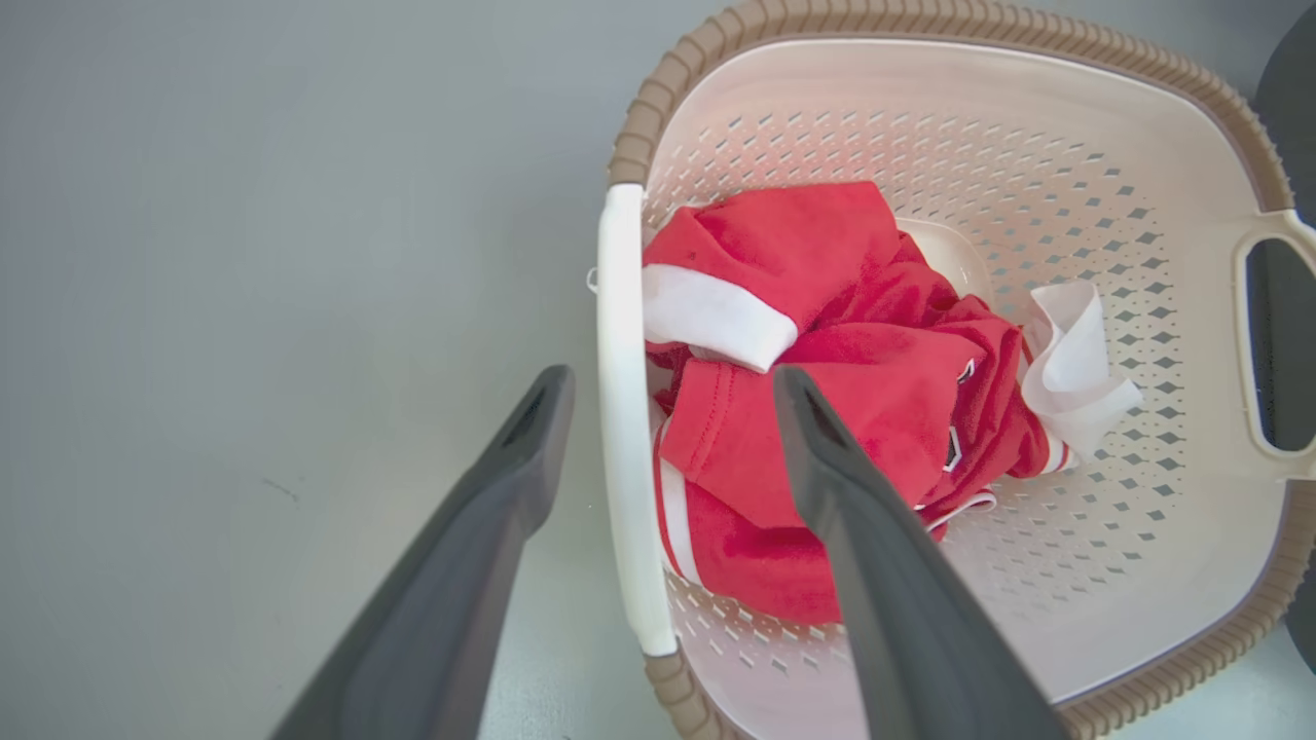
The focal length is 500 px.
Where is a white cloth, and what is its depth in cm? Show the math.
Pixel: (1075, 360)
Opposite edges: (1038, 288), (1100, 439)
Span in pixels = sqrt((1100 - 1038)^2 + (439 - 288)^2) = 163 px
True span: about 8.0 cm
Distance = focal length * true span / span in pixels = 500 * 8.0 / 163 = 24.5 cm
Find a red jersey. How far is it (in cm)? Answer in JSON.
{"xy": [874, 391], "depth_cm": 15.6}
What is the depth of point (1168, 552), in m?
0.203
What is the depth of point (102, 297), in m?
0.191
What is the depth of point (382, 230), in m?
0.221
